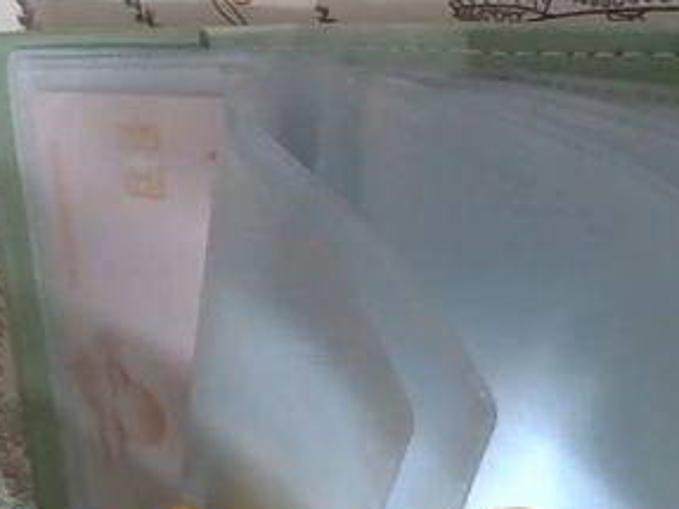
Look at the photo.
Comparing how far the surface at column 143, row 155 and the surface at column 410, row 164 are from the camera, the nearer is the surface at column 410, row 164.
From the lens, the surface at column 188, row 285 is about 14.3 centimetres away.
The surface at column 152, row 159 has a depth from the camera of 14.1 centimetres.
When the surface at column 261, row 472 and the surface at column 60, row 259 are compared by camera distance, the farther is the surface at column 60, row 259.
